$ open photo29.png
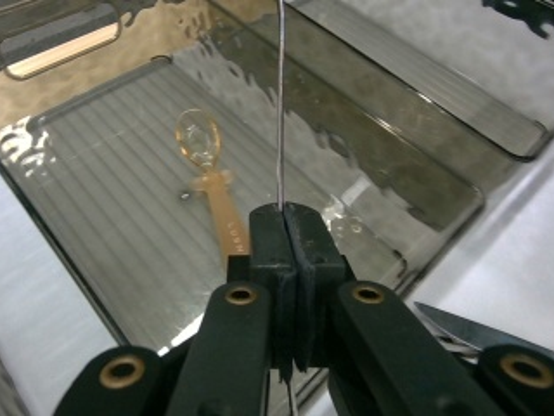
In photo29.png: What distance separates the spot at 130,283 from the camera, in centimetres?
20.6 cm

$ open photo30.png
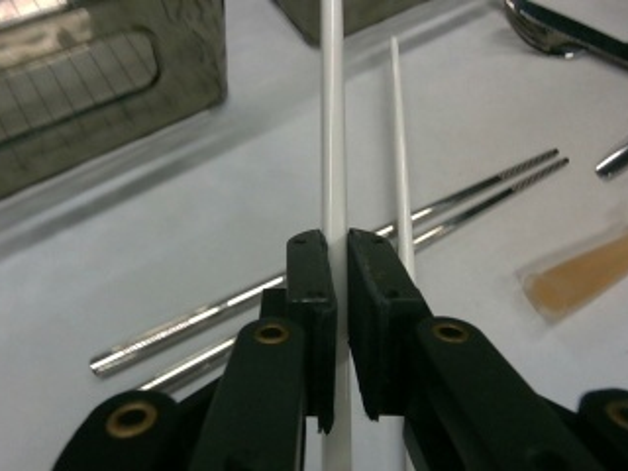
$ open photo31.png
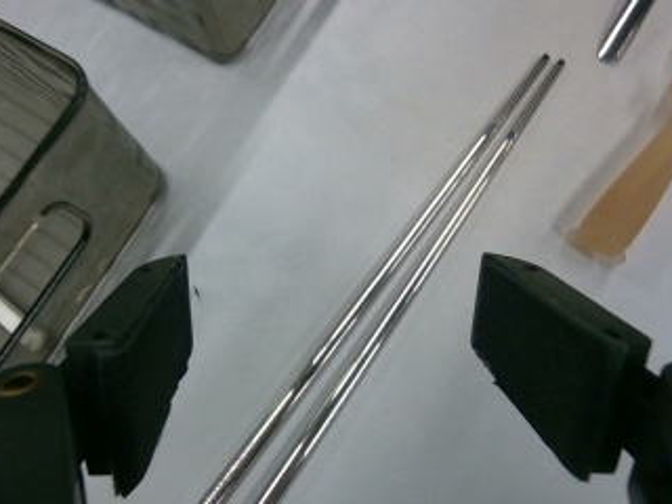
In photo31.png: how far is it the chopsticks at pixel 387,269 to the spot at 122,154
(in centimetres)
10.8 cm

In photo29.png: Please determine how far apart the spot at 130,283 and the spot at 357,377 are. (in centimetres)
17.1 cm

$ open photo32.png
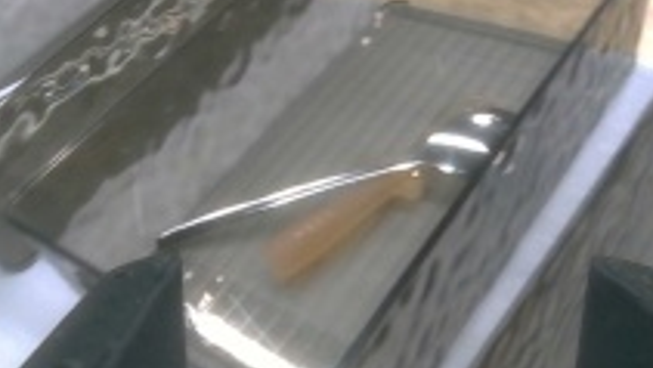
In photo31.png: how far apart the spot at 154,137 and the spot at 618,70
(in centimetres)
20.5 cm

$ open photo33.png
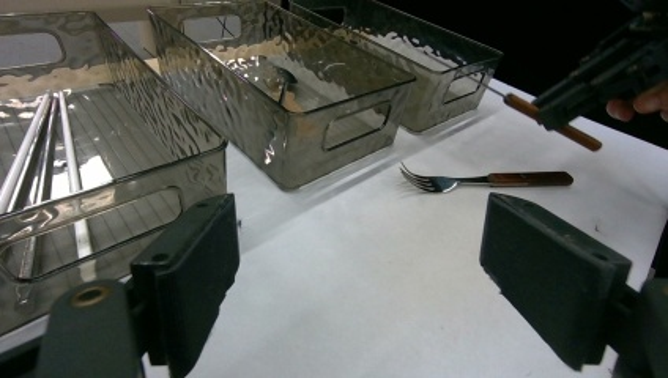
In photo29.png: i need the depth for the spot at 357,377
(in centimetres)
6.5 cm

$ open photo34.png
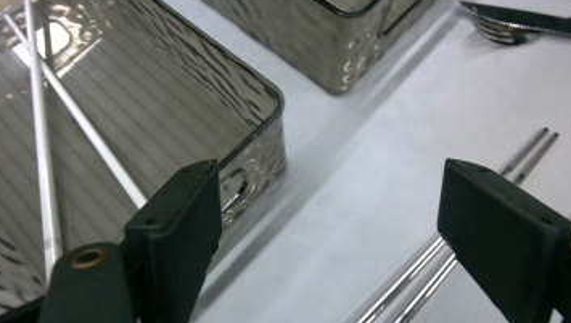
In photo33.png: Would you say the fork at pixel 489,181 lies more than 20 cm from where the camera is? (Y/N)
Y

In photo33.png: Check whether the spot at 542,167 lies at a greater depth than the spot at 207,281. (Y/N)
Y

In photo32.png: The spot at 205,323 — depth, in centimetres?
28.9 cm

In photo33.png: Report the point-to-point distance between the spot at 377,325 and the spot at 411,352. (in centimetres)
2.5 cm

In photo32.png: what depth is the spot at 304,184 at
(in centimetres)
33.3 cm

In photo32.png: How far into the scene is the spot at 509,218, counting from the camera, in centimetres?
25.5 cm

